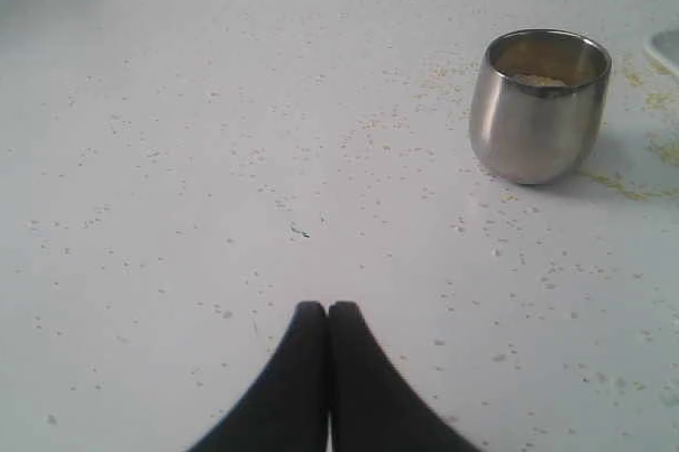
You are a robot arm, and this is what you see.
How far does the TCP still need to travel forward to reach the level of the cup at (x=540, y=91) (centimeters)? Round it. 20 cm
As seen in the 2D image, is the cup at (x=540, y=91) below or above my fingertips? Above
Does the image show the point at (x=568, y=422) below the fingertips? Yes
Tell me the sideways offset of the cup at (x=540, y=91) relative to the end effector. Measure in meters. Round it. Right: 0.12 m
